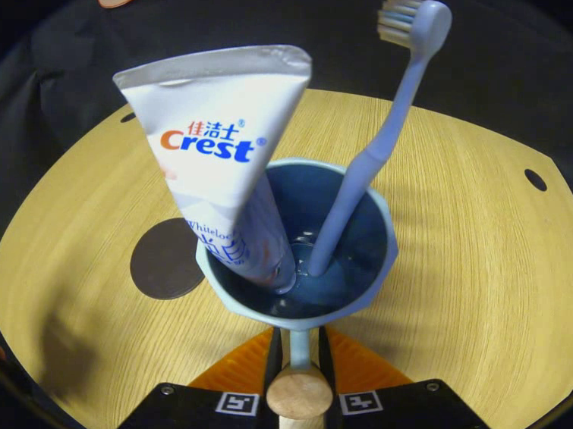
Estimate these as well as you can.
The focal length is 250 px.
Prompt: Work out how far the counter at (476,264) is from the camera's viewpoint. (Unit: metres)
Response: I'd estimate 0.192 m.

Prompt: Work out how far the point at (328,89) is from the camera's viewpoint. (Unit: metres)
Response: I'd estimate 0.412 m.

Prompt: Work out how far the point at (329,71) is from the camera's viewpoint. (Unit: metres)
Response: I'd estimate 0.367 m.

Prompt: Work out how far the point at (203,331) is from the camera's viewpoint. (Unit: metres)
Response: I'd estimate 0.186 m.

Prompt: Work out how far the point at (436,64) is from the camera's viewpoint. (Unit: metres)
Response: I'd estimate 0.256 m.

